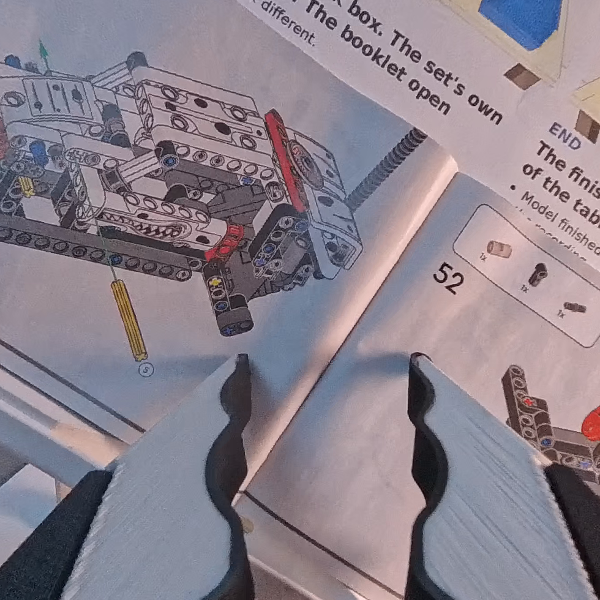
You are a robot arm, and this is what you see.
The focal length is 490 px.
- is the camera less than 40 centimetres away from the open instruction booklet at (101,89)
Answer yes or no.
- Yes.
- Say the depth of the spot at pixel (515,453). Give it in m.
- 0.090 metres, roughly.
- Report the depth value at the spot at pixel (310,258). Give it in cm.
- Roughly 15.5 centimetres from the viewpoint.
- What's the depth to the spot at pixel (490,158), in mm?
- Somewhere near 157 millimetres.
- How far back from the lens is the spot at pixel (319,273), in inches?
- Its depth is about 6.1 inches.
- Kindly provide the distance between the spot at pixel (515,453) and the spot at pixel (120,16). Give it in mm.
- Roughly 160 millimetres in a straight line.
